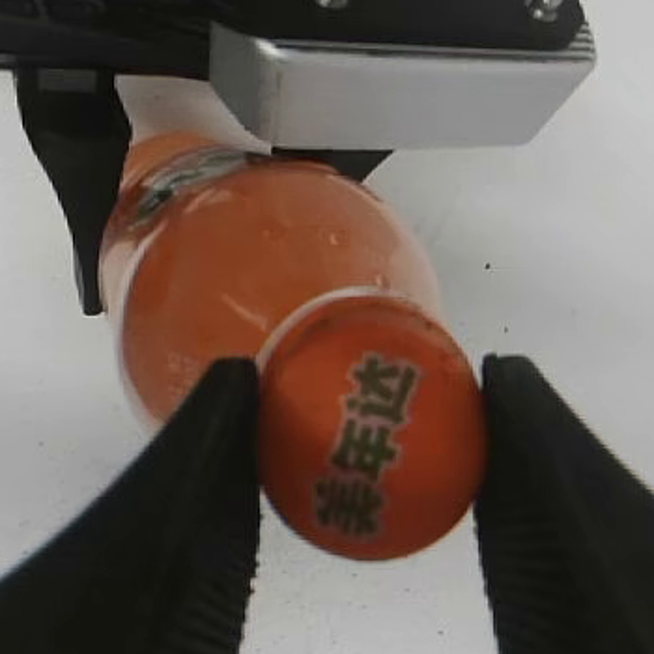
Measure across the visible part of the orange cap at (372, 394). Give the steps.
Physical size ≈ 3.3 cm
Edge pixels: (372, 296), (372, 559)
Size in pixels = 559 − 296 = 263 px
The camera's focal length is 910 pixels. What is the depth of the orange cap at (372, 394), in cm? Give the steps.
Depth = focal length × physical size ÷ size in pixels = 910 × 3.3 ÷ 263 = 11.4 cm
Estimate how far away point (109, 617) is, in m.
0.07
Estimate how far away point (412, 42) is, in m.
0.16
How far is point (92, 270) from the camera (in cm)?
23.8
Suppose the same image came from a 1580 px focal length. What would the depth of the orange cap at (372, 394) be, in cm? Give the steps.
Depth = focal length × physical size ÷ size in pixels = 1580 × 3.3 ÷ 263 = 19.8 cm
